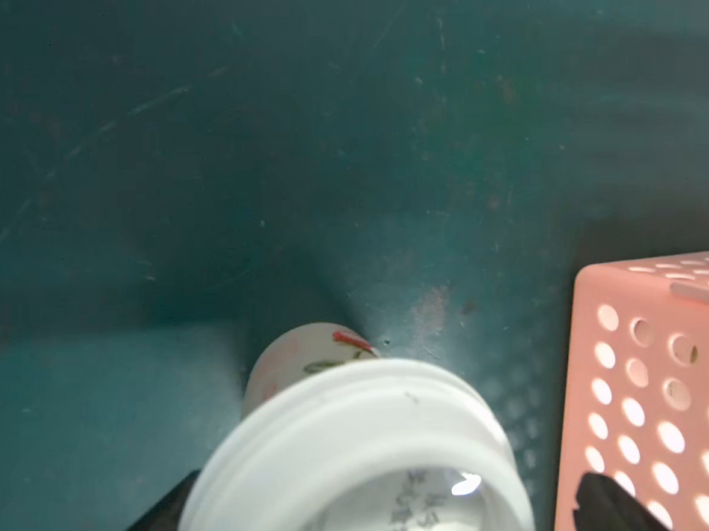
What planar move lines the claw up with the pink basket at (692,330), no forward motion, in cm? right 8.9 cm, then up 1.7 cm
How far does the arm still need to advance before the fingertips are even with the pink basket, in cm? 4.0 cm
